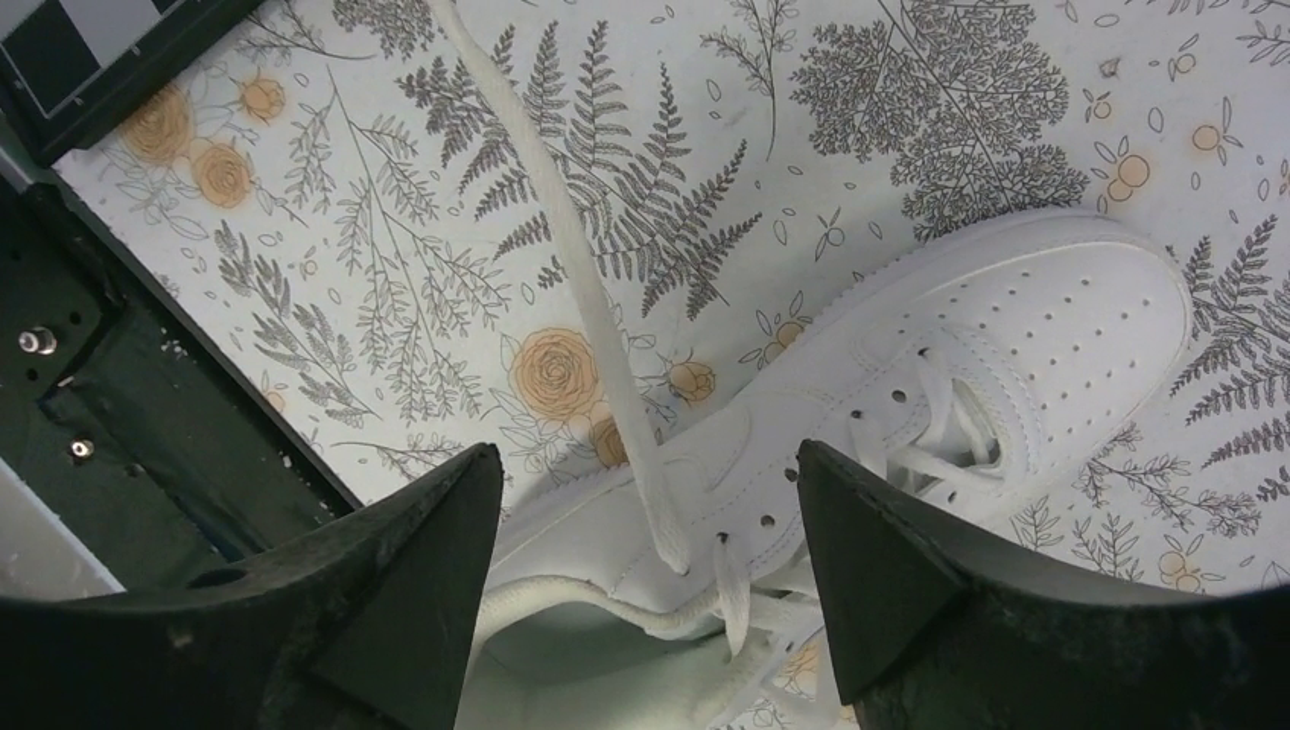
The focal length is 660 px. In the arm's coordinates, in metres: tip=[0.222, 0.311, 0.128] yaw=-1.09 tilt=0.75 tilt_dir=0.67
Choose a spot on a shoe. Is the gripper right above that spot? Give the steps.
Shoe: at (974, 368)
Going straight down, the gripper lands at: (701, 374)
Gap right in the image ≈ 0.085 m
Gap up in the image ≈ 0.013 m
Image right, in the arm's axes = (cos(yaw), sin(yaw)) = (cos(-1.09), sin(-1.09)) = (0.462, -0.887)
Image up, in the arm's axes = (-sin(yaw), cos(yaw)) = (0.887, 0.462)
Move = gap right × image right + gap up × image up = 0.085 × (0.462, -0.887) + 0.013 × (0.887, 0.462) = (0.051, -0.069) m
New position = tip + move = (0.222, 0.311) + (0.051, -0.069) = (0.273, 0.242) m
Length of the move = √(0.051² + (-0.069)²) = 0.086 m
Lined up (within 0.02 m)? 0.086 ≥ 0.02, so no
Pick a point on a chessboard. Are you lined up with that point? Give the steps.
Chessboard: at (92, 52)
Going straight down, the gripper lands at: (701, 374)
Gap right in the image ≈ -0.250 m
Gap up in the image ≈ 0.133 m
Image right, in the arm's axes = (cos(yaw), sin(yaw)) = (cos(-1.09), sin(-1.09)) = (0.462, -0.887)
Image up, in the arm's axes = (-sin(yaw), cos(yaw)) = (0.887, 0.462)
Move = gap right × image right + gap up × image up = -0.250 × (0.462, -0.887) + 0.133 × (0.887, 0.462) = (0.002, 0.283) m
New position = tip + move = (0.222, 0.311) + (0.002, 0.283) = (0.224, 0.594) m
Length of the move = √(0.002² + 0.283²) = 0.283 m
Lined up (within 0.02 m)? 0.283 ≥ 0.02, so no
